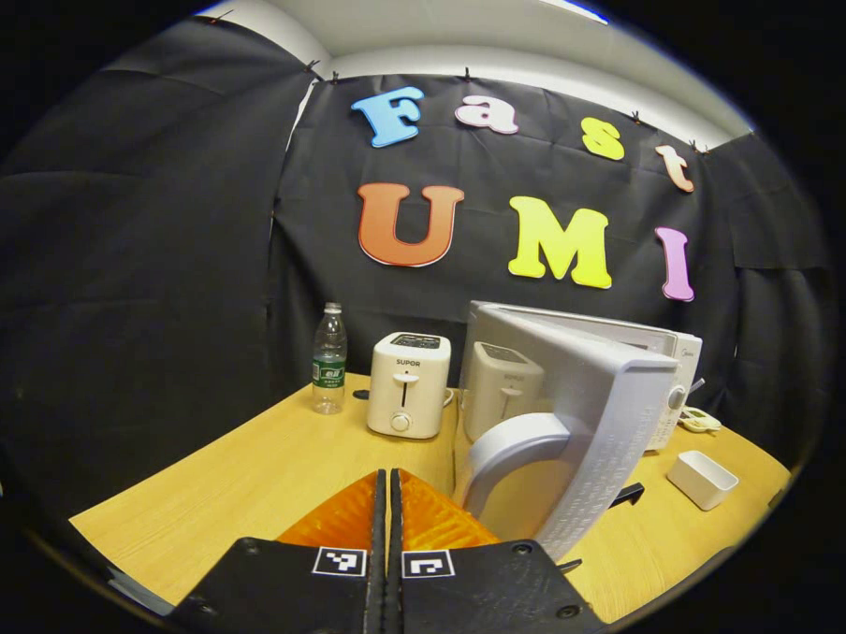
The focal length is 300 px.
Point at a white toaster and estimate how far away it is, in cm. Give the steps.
Pixel: (410, 361)
Edges: (370, 381), (446, 389)
Apparent span = sqrt((446 - 370)^2 + (389 - 381)^2) = 76 px
Real span: about 11.8 cm
Distance = focal length * real span / apparent span = 300 * 11.8 / 76 = 46.6 cm
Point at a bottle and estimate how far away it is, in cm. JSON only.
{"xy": [331, 330], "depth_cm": 50.8}
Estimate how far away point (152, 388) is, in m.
0.527
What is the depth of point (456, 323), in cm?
80.3
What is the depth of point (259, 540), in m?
0.060
